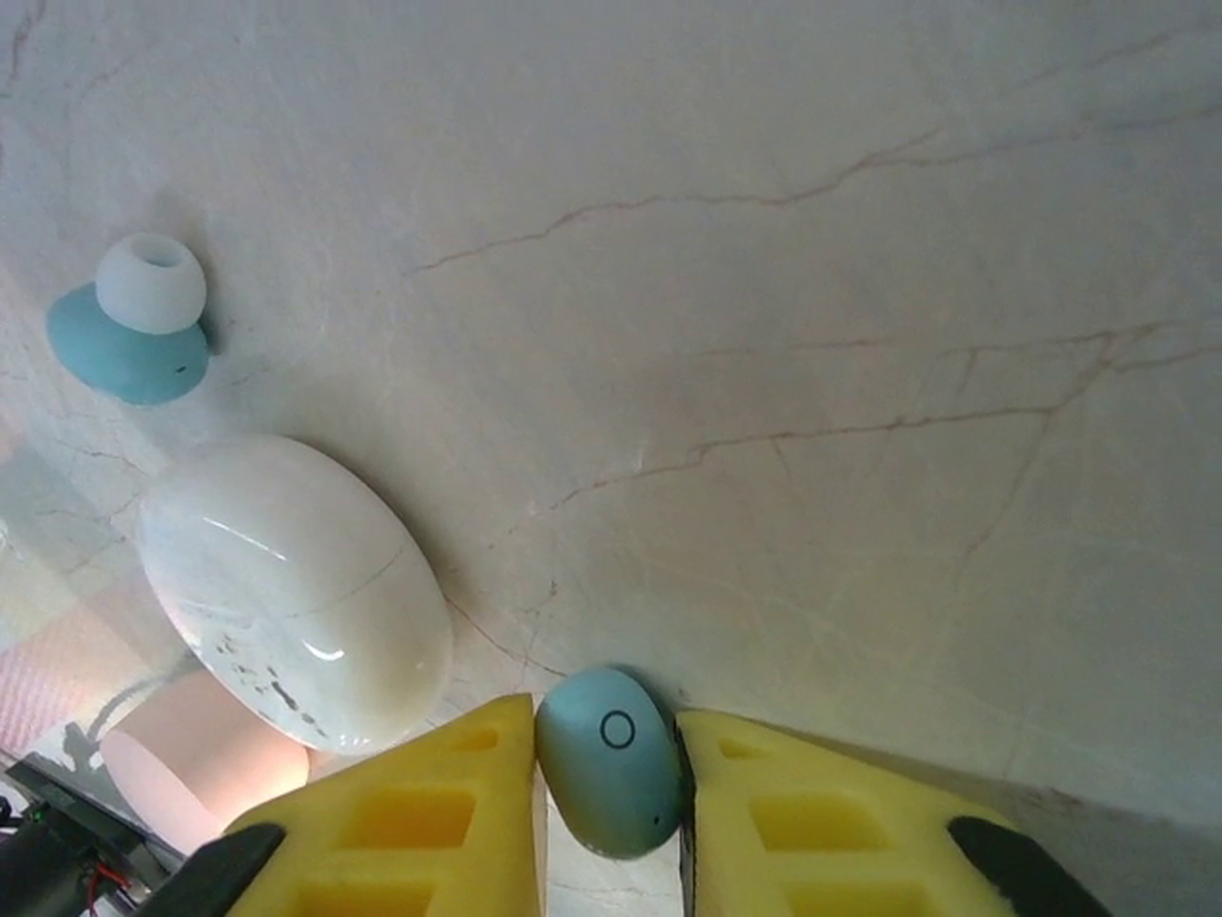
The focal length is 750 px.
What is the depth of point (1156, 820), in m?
0.063
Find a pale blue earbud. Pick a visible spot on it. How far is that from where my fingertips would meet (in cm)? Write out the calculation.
Where the fingertips would meet: at (613, 744), depth ≈ 9.3 cm
Pale blue earbud: at (611, 755), depth ≈ 8.1 cm
Forward = object depth − fingertip depth = 8.1 − 9.3 = -1.2 cm
Right of the fingertips ≈ 0.0 cm
Down from the fingertips ≈ -0.3 cm
Straight-line distance = √(forward² + right² + down²) = √((-1.2)² + 0.0² + (-0.3)²) = 1.2 cm
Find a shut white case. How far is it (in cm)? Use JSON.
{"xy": [296, 583], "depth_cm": 8.8}
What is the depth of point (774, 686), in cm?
8.0
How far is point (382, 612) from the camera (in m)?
0.092
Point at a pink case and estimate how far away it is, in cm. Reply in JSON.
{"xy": [191, 755], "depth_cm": 15.2}
